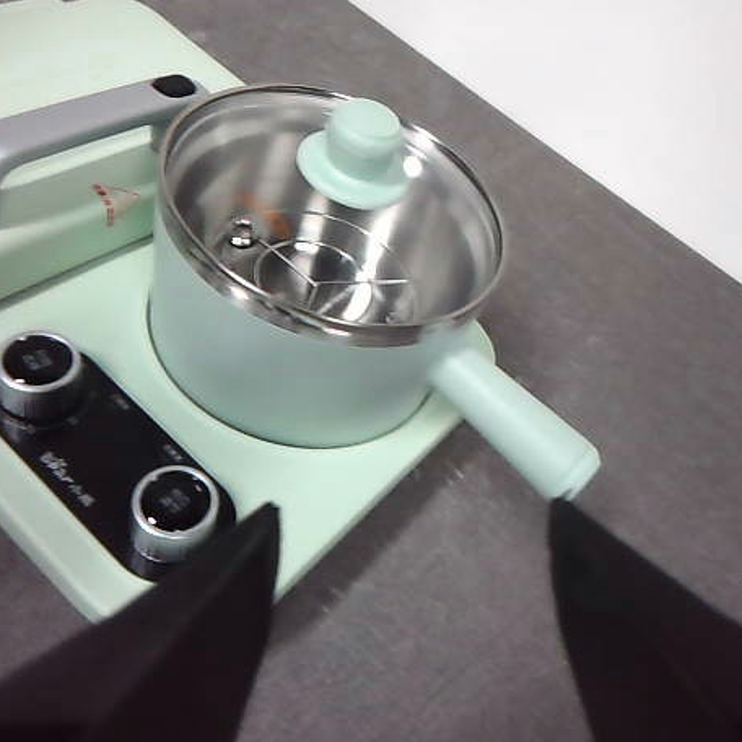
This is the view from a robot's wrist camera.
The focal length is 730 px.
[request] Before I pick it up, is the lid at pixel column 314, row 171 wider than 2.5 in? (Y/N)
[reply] Y
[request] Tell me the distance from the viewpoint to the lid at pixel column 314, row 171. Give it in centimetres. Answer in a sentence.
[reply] Along the camera's viewing axis, the lid at pixel column 314, row 171 is 31.8 cm out.
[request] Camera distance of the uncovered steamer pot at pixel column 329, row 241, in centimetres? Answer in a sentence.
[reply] The camera sees the uncovered steamer pot at pixel column 329, row 241 at a depth of 38.0 cm.
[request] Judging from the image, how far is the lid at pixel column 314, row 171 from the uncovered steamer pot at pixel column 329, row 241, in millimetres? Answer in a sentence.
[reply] Going straight from the lid at pixel column 314, row 171 to the uncovered steamer pot at pixel column 329, row 241 covers 66 mm.
